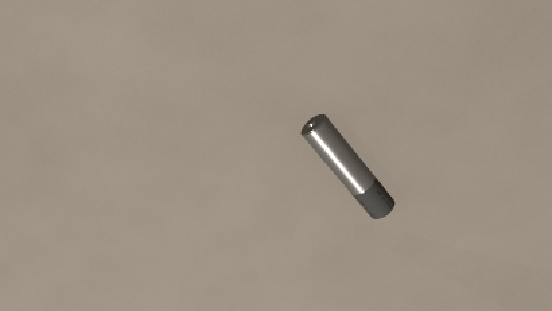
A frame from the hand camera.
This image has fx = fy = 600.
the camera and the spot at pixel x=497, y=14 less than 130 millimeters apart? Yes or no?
no
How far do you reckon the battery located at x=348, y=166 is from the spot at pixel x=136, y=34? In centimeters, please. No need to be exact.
Somewhere around 8 centimeters.
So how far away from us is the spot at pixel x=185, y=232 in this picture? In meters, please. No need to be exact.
0.24 meters.
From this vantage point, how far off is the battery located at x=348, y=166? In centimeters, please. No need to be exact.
Close to 21 centimeters.
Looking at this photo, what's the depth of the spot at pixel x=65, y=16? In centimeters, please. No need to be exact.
19 centimeters from the camera.
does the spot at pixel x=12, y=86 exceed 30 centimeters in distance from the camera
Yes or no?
no
